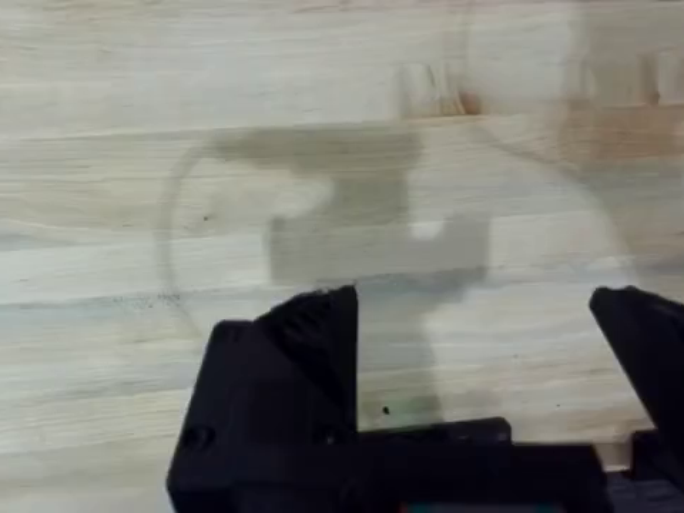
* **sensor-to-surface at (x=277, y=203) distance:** 46.3 cm
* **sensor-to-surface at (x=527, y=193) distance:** 47.3 cm
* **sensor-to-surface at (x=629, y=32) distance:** 45.7 cm
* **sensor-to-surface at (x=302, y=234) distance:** 46.8 cm
